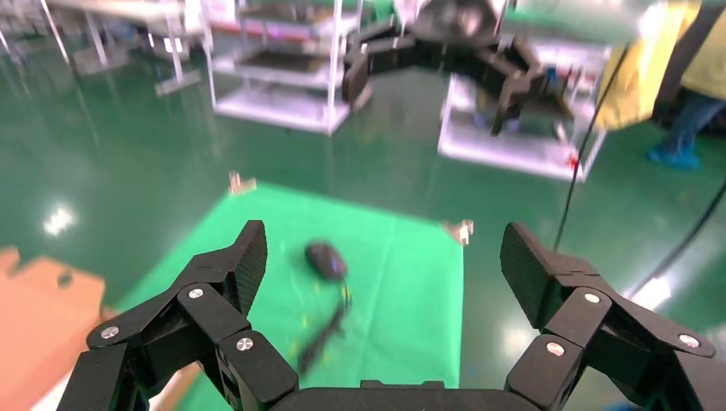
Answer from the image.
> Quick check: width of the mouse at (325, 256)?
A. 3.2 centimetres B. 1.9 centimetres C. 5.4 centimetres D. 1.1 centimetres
C
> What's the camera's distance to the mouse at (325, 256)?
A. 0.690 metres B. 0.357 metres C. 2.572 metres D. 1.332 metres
A
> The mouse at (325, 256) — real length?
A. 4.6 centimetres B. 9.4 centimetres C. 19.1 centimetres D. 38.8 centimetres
B
